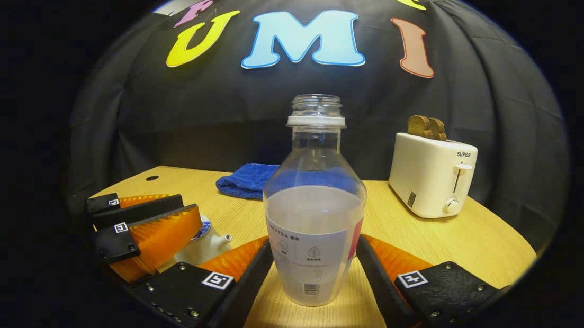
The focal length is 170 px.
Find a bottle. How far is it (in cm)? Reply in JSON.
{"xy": [314, 188], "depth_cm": 8.5}
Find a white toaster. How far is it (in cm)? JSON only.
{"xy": [434, 163], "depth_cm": 21.6}
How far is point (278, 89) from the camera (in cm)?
39.4
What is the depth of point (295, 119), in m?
0.09
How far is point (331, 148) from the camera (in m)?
0.09
